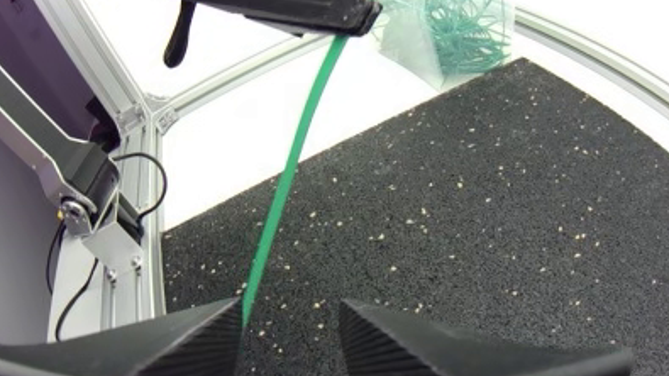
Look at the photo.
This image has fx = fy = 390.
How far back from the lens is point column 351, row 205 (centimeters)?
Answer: 41.2 centimeters.
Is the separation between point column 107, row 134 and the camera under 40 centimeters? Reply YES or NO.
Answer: NO
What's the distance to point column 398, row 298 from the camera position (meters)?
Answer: Somewhere near 0.319 meters.
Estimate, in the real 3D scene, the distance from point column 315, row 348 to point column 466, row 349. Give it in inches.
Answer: They're about 11.0 inches apart.
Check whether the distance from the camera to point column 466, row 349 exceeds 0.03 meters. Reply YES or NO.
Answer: YES
